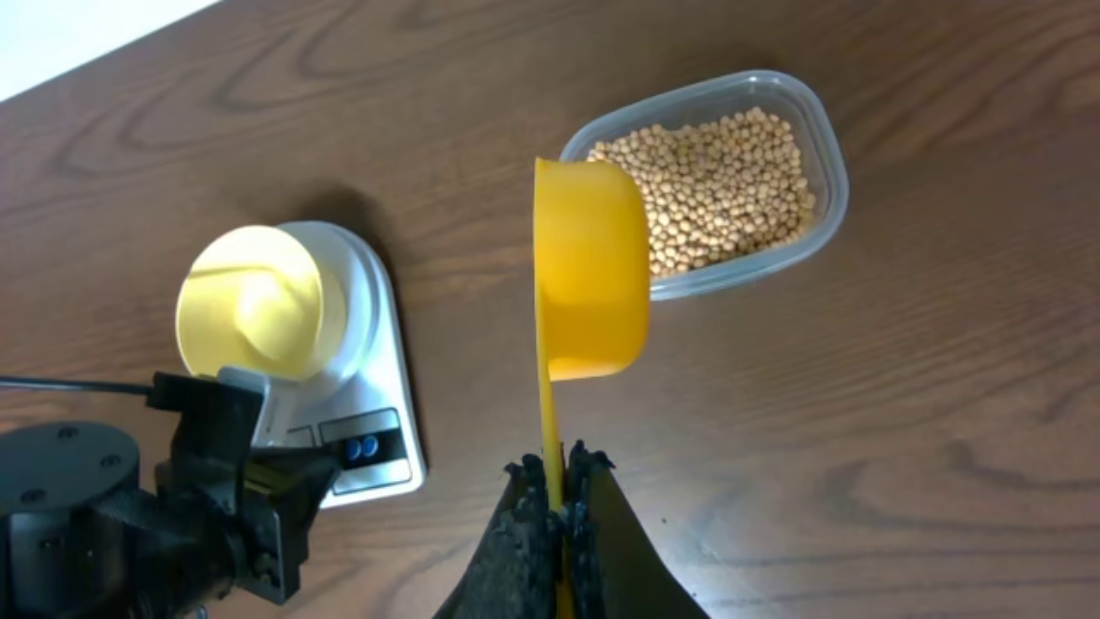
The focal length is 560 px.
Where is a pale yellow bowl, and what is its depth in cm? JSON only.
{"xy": [262, 308], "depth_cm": 42.1}
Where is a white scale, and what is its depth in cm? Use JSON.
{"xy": [346, 410], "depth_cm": 41.7}
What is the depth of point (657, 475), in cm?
37.8
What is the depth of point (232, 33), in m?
0.525
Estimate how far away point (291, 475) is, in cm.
33.5
